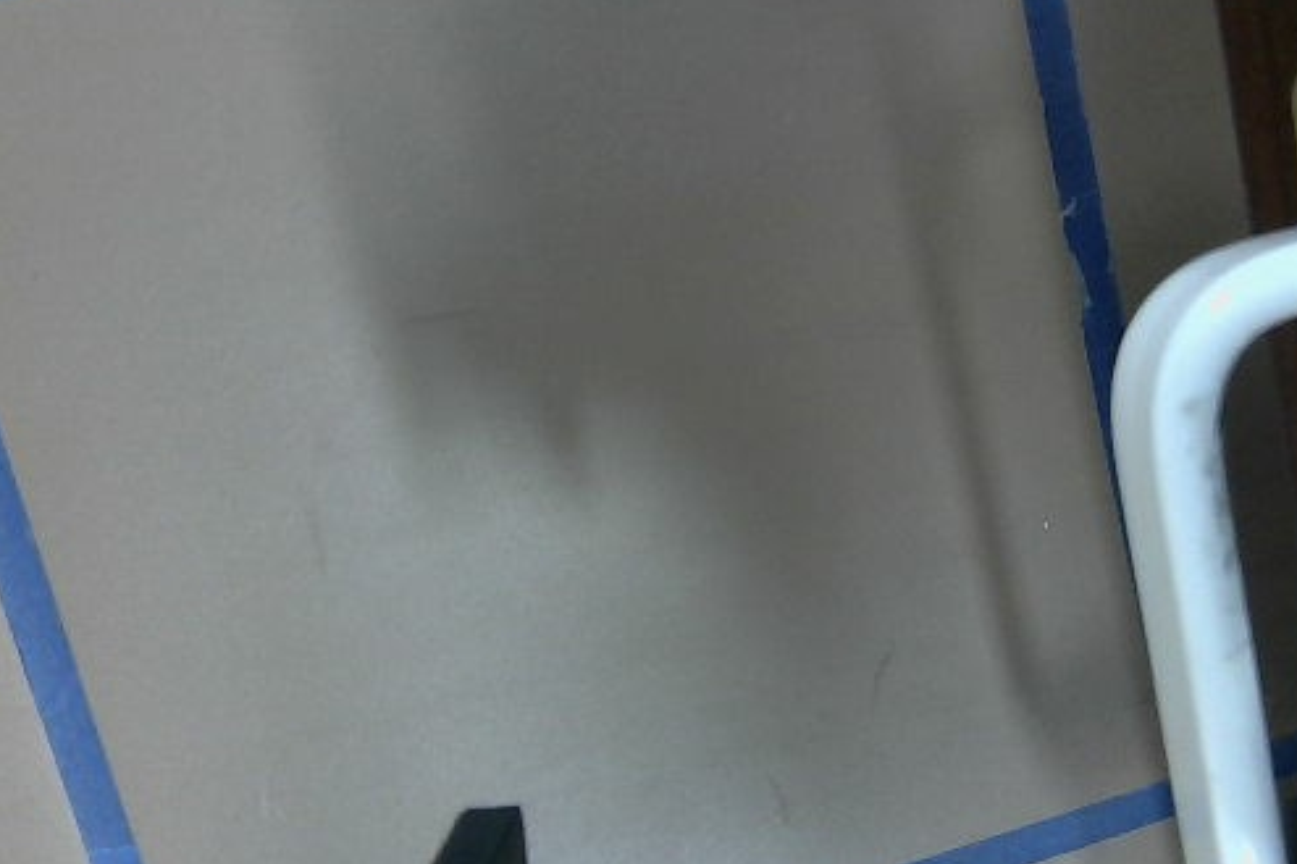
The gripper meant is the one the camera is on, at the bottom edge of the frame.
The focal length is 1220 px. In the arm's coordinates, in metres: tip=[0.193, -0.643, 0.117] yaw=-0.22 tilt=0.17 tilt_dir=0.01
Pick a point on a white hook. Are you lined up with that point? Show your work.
White hook: at (1211, 623)
Where the gripper would land: (771, 604)
Offset right in the image ≈ 0.042 m
Offset up in the image ≈ 0.026 m
Image right, in the arm's axes = (cos(yaw), sin(yaw)) = (cos(-0.22), sin(-0.22)) = (0.976, -0.218)
Image up, in the arm's axes = (-sin(yaw), cos(yaw)) = (0.218, 0.976)
Move = offset right × image right + offset up × image up = 0.042 × (0.976, -0.218) + 0.026 × (0.218, 0.976) = (0.047, 0.016) m
Goal = tip + move = (0.193, -0.643) + (0.047, 0.016) = (0.240, -0.627) m
Length of the move = √(0.047² + 0.016²) = 0.050 m
Lined up (within 0.02 m)? 0.050 ≥ 0.02, so no
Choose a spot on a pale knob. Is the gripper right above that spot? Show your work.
Pale knob: at (1190, 466)
Where the gripper would land: (771, 604)
Offset right in the image ≈ 0.039 m
Offset up in the image ≈ 0.047 m
Image right, in the arm's axes = (cos(yaw), sin(yaw)) = (cos(-0.22), sin(-0.22)) = (0.976, -0.218)
Image up, in the arm's axes = (-sin(yaw), cos(yaw)) = (0.218, 0.976)
Move = offset right × image right + offset up × image up = 0.039 × (0.976, -0.218) + 0.047 × (0.218, 0.976) = (0.048, 0.037) m
Goal = tip + move = (0.193, -0.643) + (0.048, 0.037) = (0.241, -0.606) m
Length of the move = √(0.048² + 0.037²) = 0.061 m
Lined up (within 0.02 m)? 0.061 ≥ 0.02, so no
